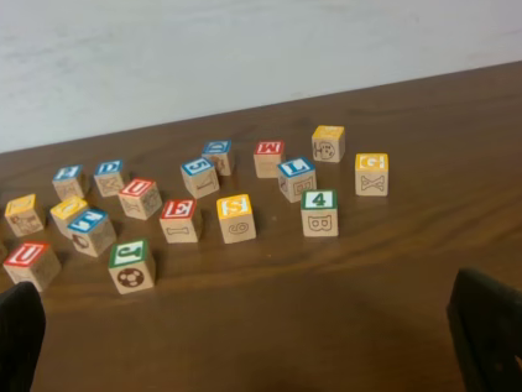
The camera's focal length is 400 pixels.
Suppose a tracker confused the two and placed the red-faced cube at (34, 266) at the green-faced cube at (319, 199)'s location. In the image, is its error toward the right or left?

Right.

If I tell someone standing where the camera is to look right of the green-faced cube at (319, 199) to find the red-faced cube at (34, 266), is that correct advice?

No.

